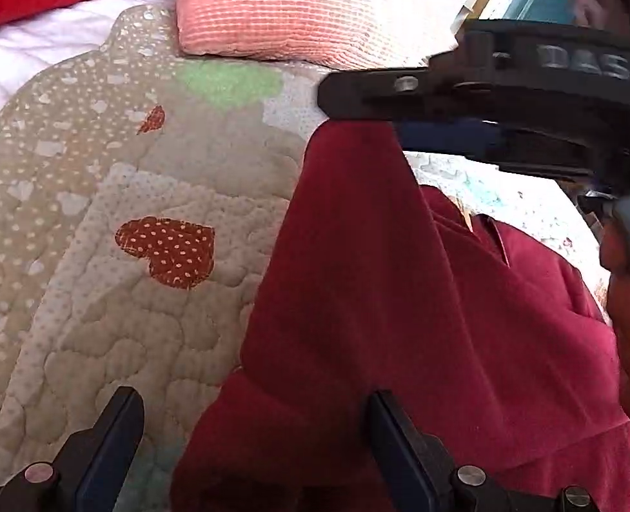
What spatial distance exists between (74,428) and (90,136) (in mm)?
164

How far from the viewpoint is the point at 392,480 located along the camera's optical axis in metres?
0.087

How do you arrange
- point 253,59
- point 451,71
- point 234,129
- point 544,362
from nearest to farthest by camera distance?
1. point 451,71
2. point 544,362
3. point 234,129
4. point 253,59

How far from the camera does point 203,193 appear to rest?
0.200 m

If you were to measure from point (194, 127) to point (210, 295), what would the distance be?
0.132m

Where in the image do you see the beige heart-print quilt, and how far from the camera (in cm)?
(0,278), 11.4 cm

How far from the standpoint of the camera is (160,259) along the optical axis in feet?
0.519

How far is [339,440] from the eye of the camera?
110mm

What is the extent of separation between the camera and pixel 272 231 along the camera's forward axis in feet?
0.664

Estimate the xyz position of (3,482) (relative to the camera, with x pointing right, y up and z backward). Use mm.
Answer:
(-88, -64, -74)

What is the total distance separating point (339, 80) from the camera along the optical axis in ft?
0.434

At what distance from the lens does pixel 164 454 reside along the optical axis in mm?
108

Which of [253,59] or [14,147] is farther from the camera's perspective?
[253,59]

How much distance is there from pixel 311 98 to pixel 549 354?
0.865 feet

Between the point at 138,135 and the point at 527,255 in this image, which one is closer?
the point at 138,135

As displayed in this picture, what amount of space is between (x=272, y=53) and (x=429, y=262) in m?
0.279

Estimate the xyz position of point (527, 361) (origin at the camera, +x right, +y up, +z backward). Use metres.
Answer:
(0.123, -0.055, -0.197)

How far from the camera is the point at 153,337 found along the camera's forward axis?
0.133 metres
